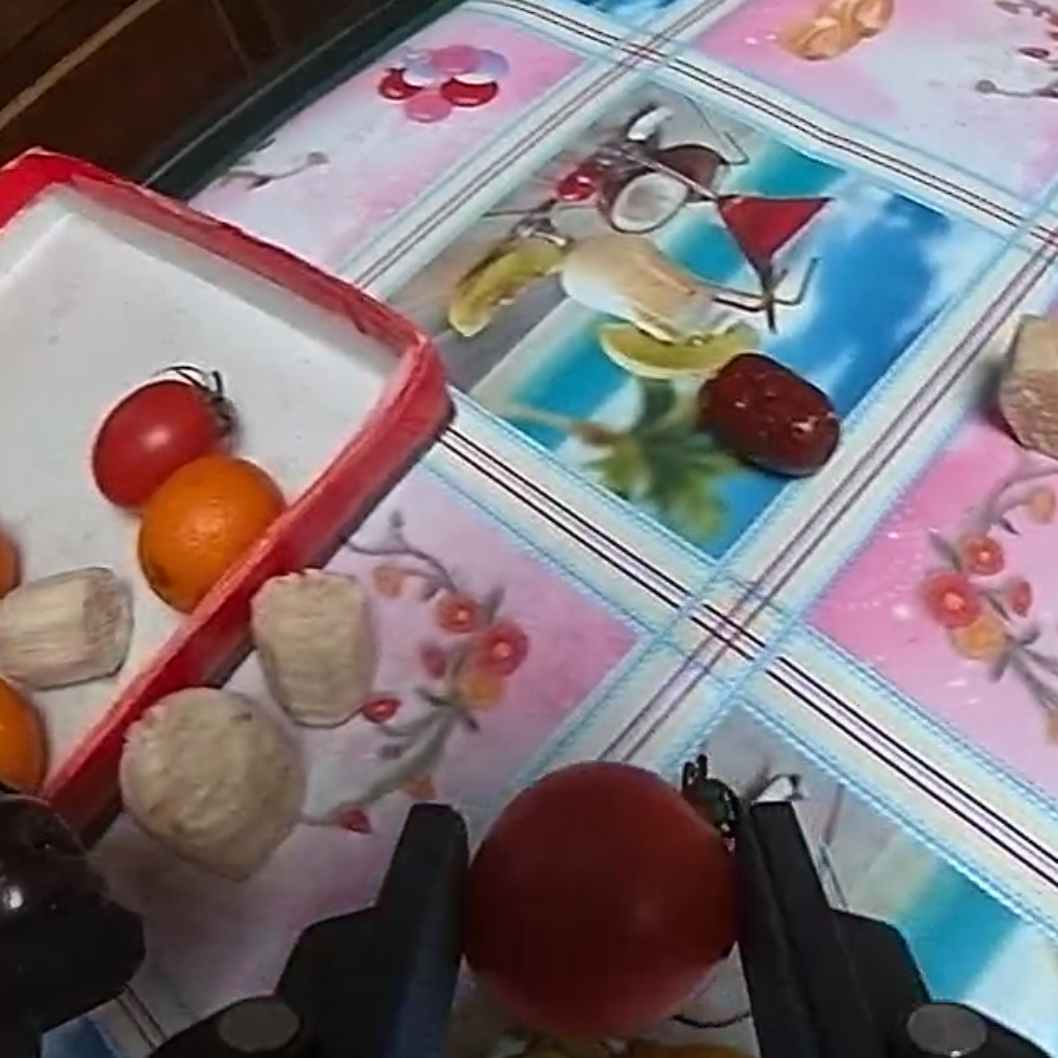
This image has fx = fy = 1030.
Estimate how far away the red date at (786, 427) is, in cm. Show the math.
Real size ≈ 3.0 cm
Endpoints: (709, 380), (830, 454)
Size in the image = √((830 - 709)² + (454 - 380)²) = 142 px
Distance from the camera = focal length · real size / size in the image = 1030 · 3.0 / 142 = 21.8 cm
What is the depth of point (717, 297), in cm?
24.7
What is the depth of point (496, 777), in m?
0.196
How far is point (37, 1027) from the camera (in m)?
0.113
